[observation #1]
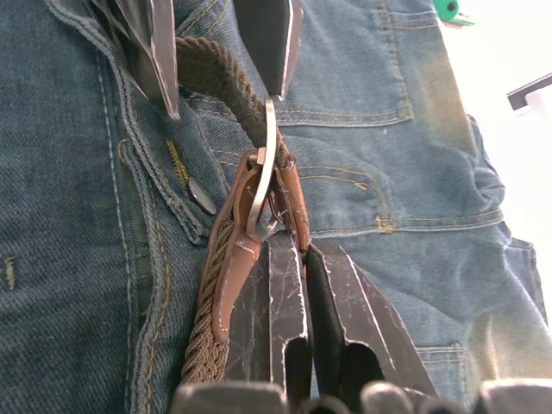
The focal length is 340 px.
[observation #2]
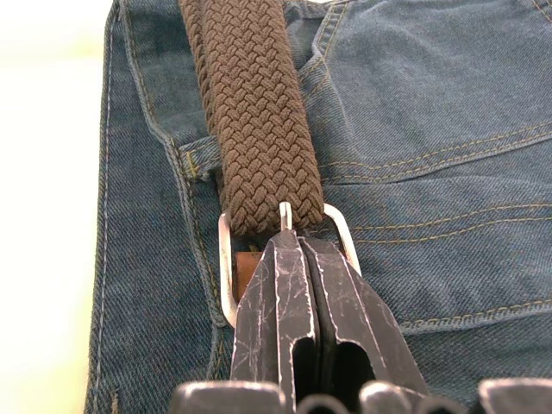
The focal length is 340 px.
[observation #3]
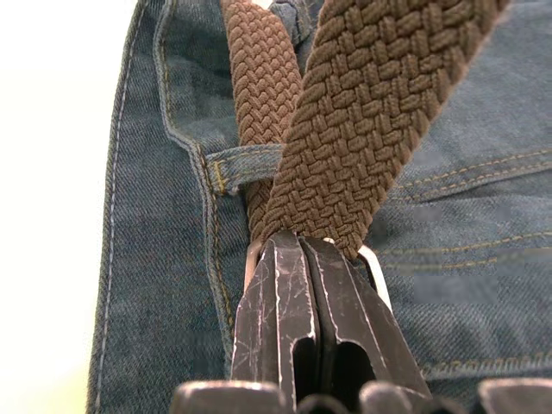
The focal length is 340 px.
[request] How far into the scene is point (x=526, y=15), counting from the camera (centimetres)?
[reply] 19
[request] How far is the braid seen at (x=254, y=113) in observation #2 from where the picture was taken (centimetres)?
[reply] 12
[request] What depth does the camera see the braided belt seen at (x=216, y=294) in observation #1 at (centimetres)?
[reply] 11
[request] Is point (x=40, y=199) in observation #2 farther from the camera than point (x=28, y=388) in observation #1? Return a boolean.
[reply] True
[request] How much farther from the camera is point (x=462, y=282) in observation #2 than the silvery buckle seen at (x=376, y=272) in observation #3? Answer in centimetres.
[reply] 2
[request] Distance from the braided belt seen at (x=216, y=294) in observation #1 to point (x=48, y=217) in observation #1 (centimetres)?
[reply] 6
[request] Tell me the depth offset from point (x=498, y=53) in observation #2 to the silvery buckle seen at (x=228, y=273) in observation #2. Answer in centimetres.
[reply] -9
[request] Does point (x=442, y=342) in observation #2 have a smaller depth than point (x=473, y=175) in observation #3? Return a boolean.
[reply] True
